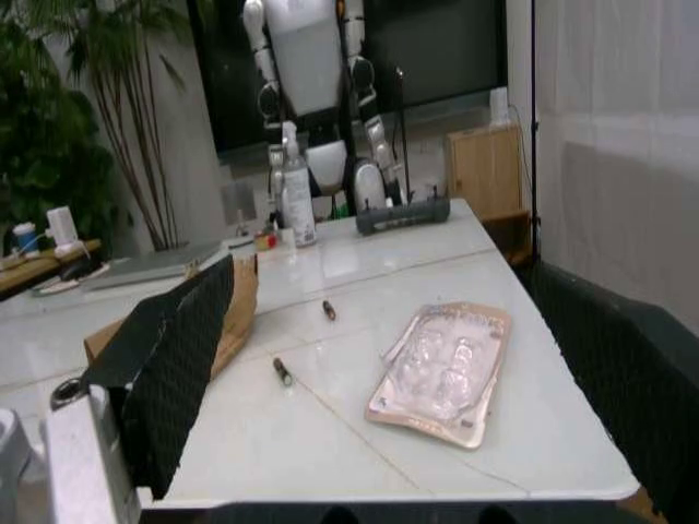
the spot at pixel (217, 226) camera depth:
2.68 m
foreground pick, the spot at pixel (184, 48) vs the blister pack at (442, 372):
the blister pack at (442, 372)
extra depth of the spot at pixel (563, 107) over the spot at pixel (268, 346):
0.99 m
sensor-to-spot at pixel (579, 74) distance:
1.30 m
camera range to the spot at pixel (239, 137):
2.38 m
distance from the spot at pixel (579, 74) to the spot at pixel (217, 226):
2.33 m
